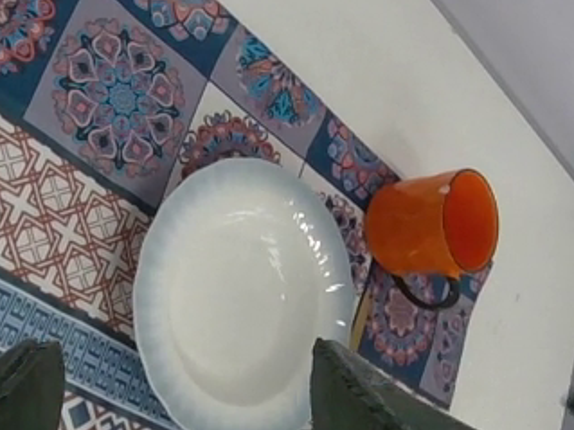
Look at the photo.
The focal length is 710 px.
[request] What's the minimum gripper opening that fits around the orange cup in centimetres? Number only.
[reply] 11.0
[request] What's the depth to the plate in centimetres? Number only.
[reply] 53.6
